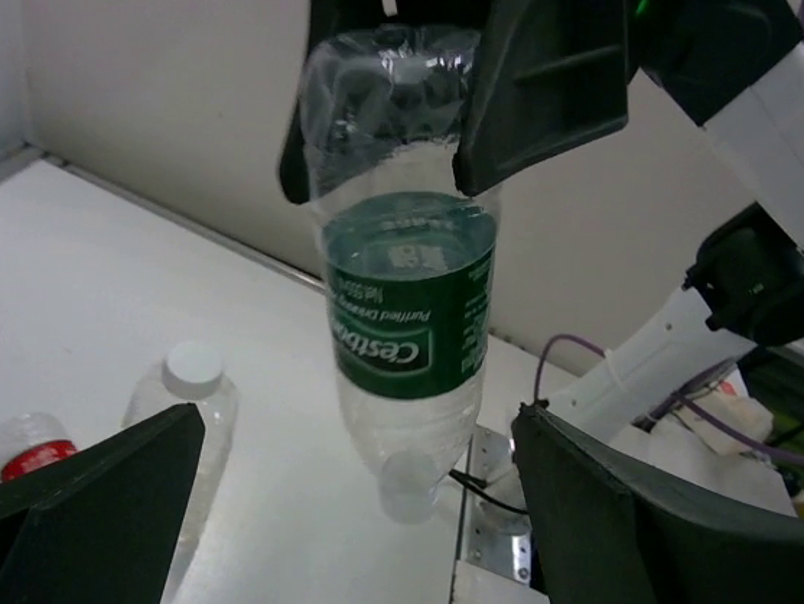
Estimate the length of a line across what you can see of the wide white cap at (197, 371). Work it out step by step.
Real span ≈ 3.9 cm
Edges: (163, 371), (223, 371)
Span in pixels = 223 - 163 = 60 px
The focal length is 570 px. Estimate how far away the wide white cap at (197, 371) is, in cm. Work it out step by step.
Distance from the camera = focal length · real span / span in pixels = 570 · 3.9 / 60 = 37.0 cm
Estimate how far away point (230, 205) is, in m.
0.88
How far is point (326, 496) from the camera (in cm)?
62.2
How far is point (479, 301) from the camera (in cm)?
18.9
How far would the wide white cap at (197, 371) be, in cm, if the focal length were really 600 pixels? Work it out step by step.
Distance from the camera = focal length · real span / span in pixels = 600 · 3.9 / 60 = 39.0 cm
